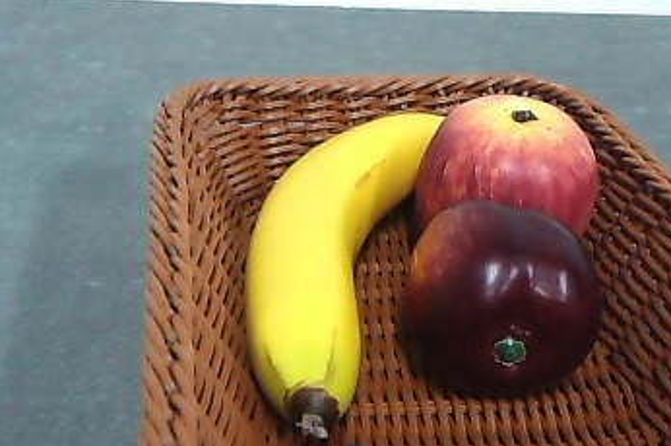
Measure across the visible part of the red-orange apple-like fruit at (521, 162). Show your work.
Real span ≈ 6.5 cm
Endpoints: (424, 159), (598, 166)
Span in the image = √((598 - 424)² + (166 - 159)²) = 174 px
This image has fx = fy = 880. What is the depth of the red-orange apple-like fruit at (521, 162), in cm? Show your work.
Distance = focal length × real span / span in the image = 880 × 6.5 / 174 = 32.9 cm
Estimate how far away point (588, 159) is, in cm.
33.2
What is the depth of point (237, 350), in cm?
27.6
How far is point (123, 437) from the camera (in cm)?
29.2
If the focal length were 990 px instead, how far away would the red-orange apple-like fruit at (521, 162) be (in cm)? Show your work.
Distance = focal length × real span / span in the image = 990 × 6.5 / 174 = 37.0 cm
